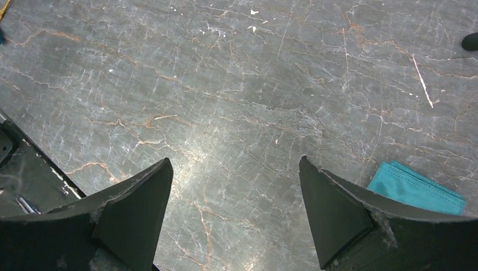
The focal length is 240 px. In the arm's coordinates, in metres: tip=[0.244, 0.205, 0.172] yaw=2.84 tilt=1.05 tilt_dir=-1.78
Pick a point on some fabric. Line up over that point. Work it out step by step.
Fabric: at (397, 183)
Spot straight below the gripper: (257, 170)
Error right in the picture: about 0.153 m
Error up in the picture: about -0.015 m
Picture right, in the arm's axes = (cos(yaw), sin(yaw)) = (cos(2.84), sin(2.84)) = (-0.955, 0.297)
Picture up, in the arm's axes = (-sin(yaw), cos(yaw)) = (-0.297, -0.955)
Move = error right * picture right + error up * picture up = 0.153 * (-0.955, 0.297) + (-0.015) * (-0.297, -0.955) = (-0.142, 0.060) m
New position = tip + move = (0.244, 0.205) + (-0.142, 0.060) = (0.102, 0.265) m
Length of the move = sqrt((-0.142)^2 + 0.060^2) = 0.154 m
Lined up before the move (within 0.02 m)? 0.154 >= 0.02, so no
